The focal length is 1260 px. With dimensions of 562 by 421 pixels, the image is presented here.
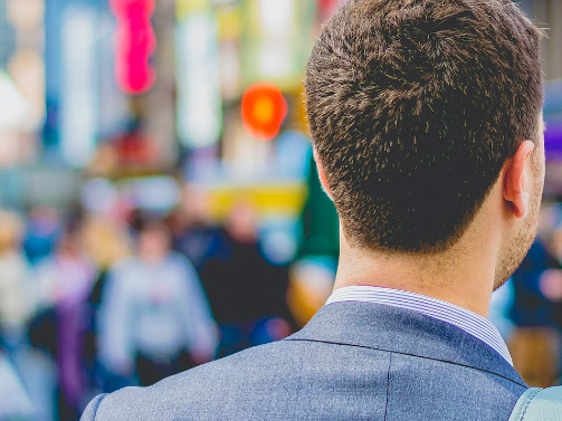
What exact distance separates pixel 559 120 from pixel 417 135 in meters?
21.8

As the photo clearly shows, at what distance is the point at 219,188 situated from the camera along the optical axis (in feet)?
126

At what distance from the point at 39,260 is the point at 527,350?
8619 mm

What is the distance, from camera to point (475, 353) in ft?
5.11

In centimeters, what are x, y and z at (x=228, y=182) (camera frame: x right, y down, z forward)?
(-159, -85, 3827)

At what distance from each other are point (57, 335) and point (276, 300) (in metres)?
2.36

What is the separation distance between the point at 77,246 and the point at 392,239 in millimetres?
11383

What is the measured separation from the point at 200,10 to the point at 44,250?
140 feet

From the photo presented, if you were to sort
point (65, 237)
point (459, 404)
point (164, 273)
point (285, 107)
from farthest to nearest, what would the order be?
point (285, 107) → point (65, 237) → point (164, 273) → point (459, 404)

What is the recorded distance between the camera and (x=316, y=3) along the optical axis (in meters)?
45.9

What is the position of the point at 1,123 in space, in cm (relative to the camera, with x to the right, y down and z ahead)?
(-1635, -512, 7423)

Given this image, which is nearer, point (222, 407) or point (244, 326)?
point (222, 407)

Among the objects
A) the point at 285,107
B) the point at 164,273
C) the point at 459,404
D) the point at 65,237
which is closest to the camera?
the point at 459,404

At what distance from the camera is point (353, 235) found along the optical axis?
1643mm

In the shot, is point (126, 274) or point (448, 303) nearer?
point (448, 303)

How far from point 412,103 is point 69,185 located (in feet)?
172

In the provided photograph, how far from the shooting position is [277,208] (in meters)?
33.8

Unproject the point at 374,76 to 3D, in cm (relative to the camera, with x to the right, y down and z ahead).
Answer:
(12, -17, 156)

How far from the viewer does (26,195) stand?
50.9 meters

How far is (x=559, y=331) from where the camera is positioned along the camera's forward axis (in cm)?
1199

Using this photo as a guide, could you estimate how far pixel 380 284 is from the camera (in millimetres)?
1624

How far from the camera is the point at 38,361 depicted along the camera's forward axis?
17500mm
